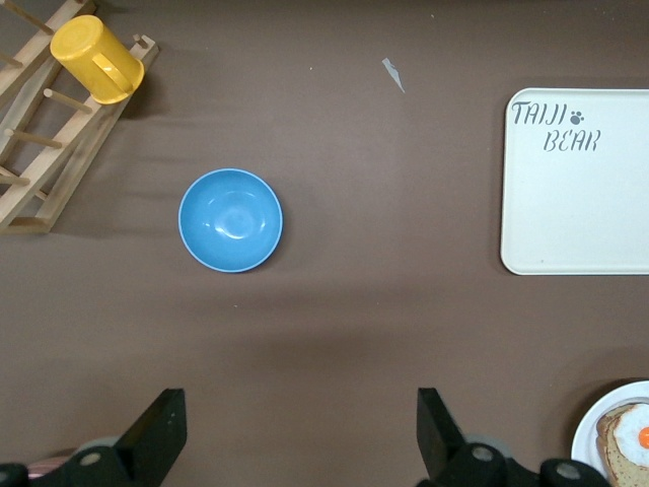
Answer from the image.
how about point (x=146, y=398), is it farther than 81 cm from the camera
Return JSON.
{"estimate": false}
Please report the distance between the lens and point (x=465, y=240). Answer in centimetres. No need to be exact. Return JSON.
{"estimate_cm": 57}
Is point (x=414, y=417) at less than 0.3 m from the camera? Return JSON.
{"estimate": false}
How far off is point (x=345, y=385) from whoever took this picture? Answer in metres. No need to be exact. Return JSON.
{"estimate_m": 0.58}
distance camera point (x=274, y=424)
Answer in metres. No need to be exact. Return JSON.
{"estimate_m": 0.58}
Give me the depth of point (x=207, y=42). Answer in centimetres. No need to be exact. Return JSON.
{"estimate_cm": 53}
